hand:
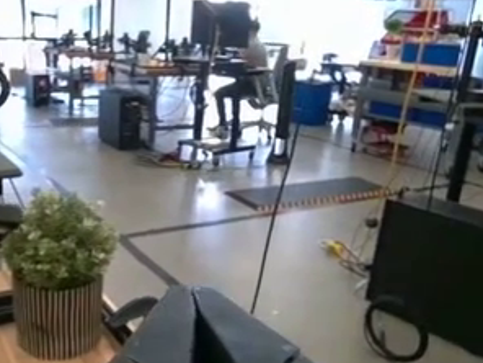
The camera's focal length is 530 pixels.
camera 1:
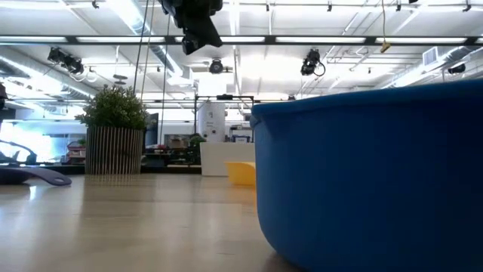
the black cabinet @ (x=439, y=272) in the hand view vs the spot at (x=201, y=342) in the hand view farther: the black cabinet @ (x=439, y=272) in the hand view
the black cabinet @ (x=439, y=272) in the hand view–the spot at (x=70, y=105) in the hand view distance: 14 feet
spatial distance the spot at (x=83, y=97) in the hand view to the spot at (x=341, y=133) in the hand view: 10 feet
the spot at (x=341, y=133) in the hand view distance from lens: 21 feet
